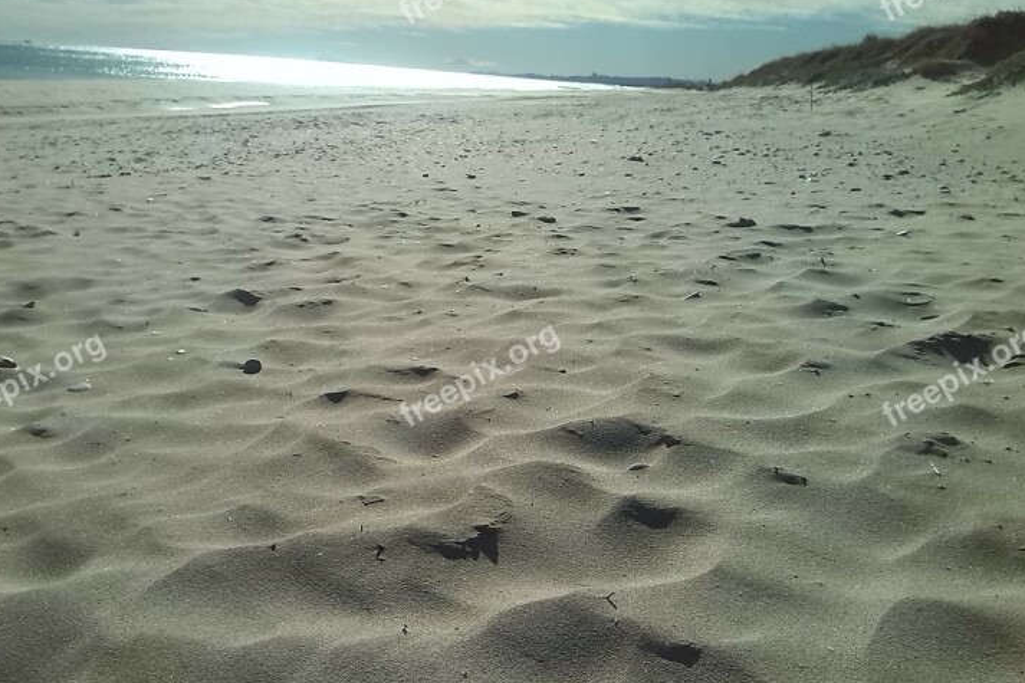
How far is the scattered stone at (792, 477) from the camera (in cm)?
229.9
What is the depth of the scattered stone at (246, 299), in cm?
404.3
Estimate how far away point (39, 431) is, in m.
2.811
